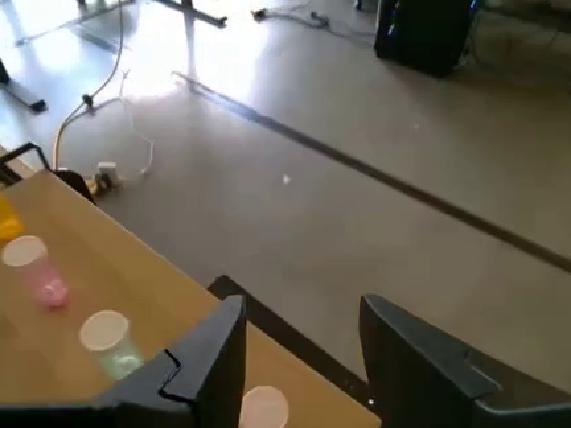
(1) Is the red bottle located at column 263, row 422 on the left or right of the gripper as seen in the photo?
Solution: left
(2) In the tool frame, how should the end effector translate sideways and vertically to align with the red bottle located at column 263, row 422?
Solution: 1.3 cm left and 11.1 cm down
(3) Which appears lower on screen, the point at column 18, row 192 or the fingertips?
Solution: the fingertips
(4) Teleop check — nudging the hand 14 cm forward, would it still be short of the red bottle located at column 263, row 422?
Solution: no
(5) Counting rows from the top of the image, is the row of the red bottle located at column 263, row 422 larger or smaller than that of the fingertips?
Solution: larger
